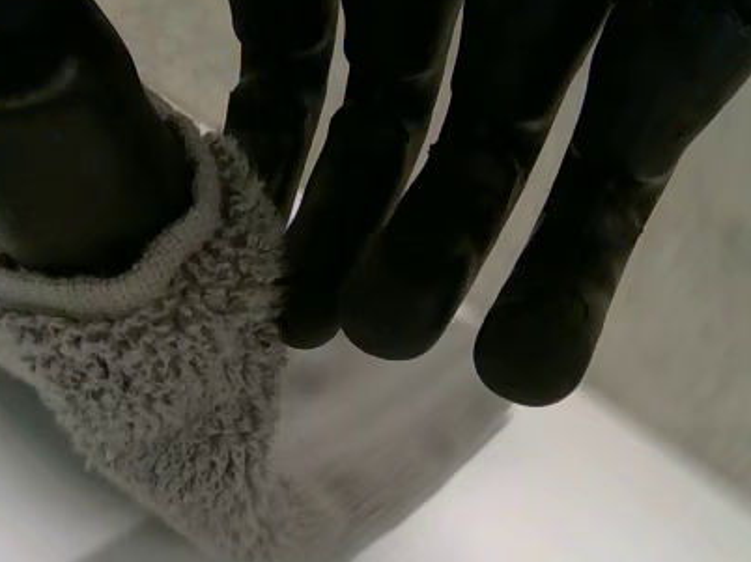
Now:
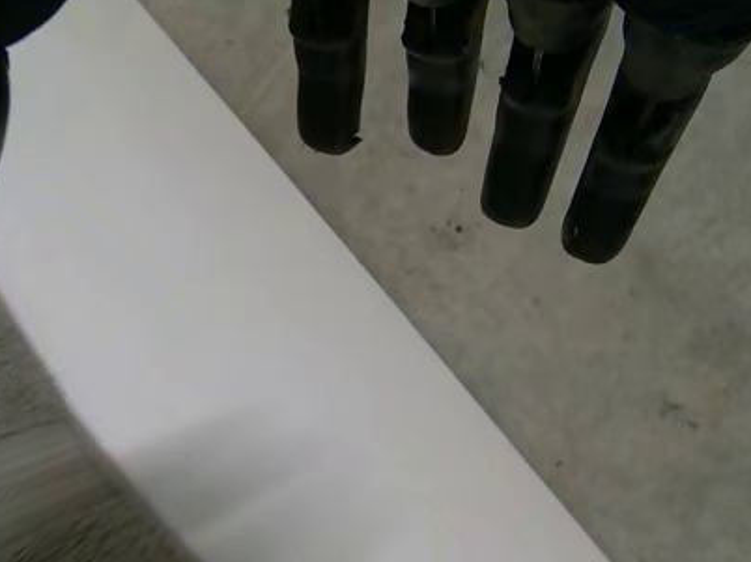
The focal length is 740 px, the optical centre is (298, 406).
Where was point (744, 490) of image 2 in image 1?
out of view
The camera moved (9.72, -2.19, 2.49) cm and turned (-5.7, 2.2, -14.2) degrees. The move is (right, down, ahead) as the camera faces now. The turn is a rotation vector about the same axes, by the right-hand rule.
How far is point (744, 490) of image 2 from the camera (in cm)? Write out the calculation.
Same point in image 1: out of view, so can't triangulate
Estimated depth ≈ 50.2 cm
